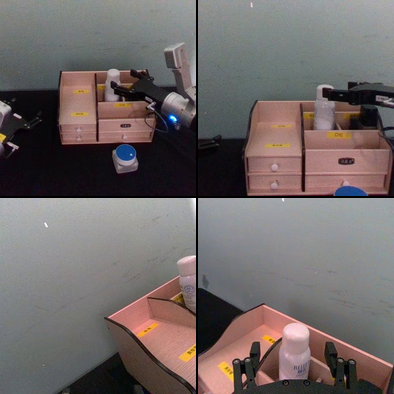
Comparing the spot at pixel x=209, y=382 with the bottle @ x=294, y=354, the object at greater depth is the spot at pixel x=209, y=382.
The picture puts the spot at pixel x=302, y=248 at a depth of 36.5cm.
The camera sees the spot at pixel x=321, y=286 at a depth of 37.3cm.
